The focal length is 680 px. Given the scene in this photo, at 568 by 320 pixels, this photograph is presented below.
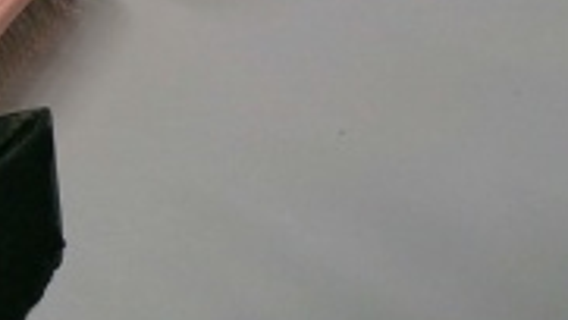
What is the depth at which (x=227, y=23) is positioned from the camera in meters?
0.29

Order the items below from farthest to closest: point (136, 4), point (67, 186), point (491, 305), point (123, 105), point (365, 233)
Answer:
point (136, 4) → point (123, 105) → point (67, 186) → point (365, 233) → point (491, 305)

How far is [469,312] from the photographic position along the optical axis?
0.596 feet

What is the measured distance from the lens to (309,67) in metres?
0.26

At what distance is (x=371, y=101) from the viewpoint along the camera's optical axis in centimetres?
24.0

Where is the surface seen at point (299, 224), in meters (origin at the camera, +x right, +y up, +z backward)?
(0.005, -0.019, -0.213)

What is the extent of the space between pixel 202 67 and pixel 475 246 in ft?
0.44

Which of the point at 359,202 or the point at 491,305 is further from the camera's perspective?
the point at 359,202

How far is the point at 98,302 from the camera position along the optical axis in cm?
21.3

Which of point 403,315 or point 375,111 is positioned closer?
point 403,315

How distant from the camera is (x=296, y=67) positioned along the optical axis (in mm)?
260

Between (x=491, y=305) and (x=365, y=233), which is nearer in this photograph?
(x=491, y=305)

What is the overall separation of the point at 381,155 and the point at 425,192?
21 millimetres

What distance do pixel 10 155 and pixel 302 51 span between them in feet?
0.64

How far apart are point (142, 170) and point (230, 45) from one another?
6.7cm

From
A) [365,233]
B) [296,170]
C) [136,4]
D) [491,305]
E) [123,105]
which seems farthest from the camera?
[136,4]

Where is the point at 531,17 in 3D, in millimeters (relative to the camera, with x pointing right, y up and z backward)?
(93, 54, -248)

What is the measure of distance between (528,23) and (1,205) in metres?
0.21

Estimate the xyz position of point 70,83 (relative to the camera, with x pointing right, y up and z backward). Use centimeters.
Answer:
(-8.8, 3.3, -28.7)

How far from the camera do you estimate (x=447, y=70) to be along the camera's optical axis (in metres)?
0.24

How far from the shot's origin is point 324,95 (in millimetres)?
247

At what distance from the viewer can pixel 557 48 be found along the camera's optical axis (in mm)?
234

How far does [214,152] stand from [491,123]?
0.309ft
